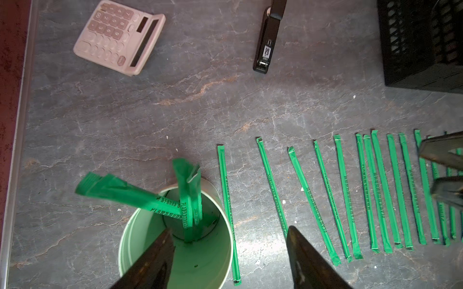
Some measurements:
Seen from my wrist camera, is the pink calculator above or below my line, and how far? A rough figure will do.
4 in up
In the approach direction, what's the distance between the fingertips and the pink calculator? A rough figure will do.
11 in
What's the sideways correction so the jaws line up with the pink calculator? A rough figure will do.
8 in to the left
